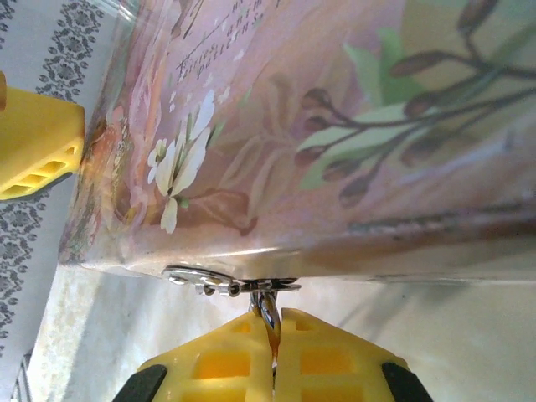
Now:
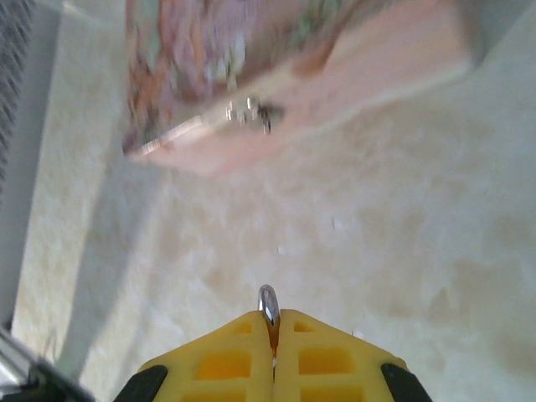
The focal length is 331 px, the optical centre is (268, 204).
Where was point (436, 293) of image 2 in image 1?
out of view
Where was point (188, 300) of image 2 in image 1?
out of view
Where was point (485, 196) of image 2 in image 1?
out of view
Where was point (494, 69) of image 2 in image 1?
out of view
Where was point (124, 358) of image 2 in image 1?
out of view
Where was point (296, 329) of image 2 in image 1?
on the gripper
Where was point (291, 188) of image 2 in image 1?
hidden
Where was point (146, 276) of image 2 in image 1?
hidden
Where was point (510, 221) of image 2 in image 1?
out of view
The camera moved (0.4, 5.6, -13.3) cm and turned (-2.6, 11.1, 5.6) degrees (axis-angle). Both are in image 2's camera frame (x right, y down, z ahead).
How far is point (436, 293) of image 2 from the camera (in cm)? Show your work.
Match in image 1: out of view, so can't triangulate
Depth by eye ≈ 18.4 cm
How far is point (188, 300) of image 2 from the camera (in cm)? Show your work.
Match in image 1: out of view, so can't triangulate
Depth by eye ≈ 31.5 cm
